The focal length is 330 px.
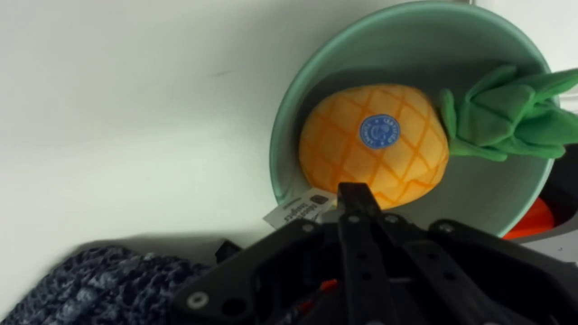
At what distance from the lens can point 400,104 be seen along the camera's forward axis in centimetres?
18.9

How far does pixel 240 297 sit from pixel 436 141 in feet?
0.481

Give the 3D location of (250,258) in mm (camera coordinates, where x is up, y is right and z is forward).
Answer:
(-30, -12, 103)

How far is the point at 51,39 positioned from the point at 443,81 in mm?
276

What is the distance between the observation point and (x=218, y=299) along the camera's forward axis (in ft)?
0.285

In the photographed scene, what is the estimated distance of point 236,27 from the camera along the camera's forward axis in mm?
243

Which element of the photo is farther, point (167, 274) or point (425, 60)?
point (167, 274)

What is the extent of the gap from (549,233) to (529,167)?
84 millimetres

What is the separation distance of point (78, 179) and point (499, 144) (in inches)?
12.11

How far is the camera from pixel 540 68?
178 millimetres

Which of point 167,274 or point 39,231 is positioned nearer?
point 167,274

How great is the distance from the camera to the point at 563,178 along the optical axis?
27.0 cm

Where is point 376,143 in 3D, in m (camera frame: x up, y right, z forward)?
(0.011, 0.048, 0.185)

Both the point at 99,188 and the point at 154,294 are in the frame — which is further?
the point at 99,188

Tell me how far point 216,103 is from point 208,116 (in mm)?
13

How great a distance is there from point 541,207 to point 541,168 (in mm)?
100

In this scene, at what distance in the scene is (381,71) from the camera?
0.220 meters

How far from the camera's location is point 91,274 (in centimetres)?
27.8

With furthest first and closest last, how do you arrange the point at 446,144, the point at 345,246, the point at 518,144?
the point at 446,144
the point at 518,144
the point at 345,246

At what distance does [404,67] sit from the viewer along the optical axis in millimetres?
217

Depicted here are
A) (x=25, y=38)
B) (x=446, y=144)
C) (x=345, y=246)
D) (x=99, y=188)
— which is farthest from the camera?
(x=99, y=188)

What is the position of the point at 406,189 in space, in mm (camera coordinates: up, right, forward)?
(-15, 66, 188)

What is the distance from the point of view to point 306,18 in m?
0.243
